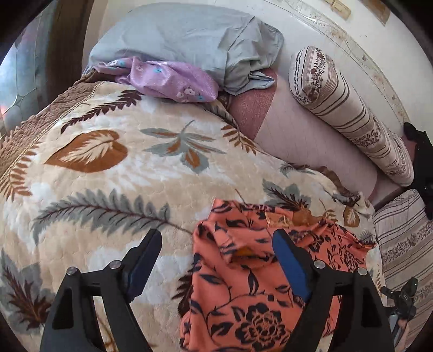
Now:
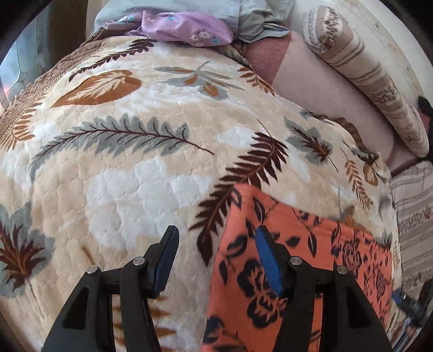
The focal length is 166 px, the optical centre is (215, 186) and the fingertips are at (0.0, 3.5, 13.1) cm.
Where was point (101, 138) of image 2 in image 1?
[94, 216]
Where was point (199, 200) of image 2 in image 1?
[179, 276]
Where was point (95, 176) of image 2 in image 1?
[94, 252]
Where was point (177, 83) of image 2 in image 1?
[160, 151]
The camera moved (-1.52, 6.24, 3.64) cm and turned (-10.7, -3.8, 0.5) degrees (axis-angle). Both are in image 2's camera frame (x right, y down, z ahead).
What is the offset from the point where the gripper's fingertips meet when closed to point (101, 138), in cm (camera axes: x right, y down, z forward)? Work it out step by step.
Match in image 1: (94, 216)
Lens distortion: too large to triangulate
Depth ≈ 15.6 cm
Right of the camera ≈ -13.5 cm
Down from the camera ≈ -5.6 cm
Offset = (right, down, depth) - fingertips = (-13.5, -5.6, 15.6) - (0.0, 3.5, 13.1) = (-13.5, -9.1, 2.5) cm
Would the fingertips close on that exact spot? no
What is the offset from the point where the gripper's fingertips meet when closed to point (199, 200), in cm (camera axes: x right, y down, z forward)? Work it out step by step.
Match in image 1: (179, 276)
Lens distortion: too large to triangulate
Depth ≈ 16.6 cm
Right of the camera = (x - centre x) × depth / focal length = (199 - 215) × 16.6 / 166 = -1.6 cm
Down from the camera = (y - centre y) × depth / focal length = (200 - 186) × 16.6 / 166 = 1.4 cm
Offset = (right, down, depth) - fingertips = (-1.6, 1.4, 16.6) - (0.0, 3.5, 13.1) = (-1.6, -2.1, 3.5) cm
Would the fingertips close on that exact spot? no
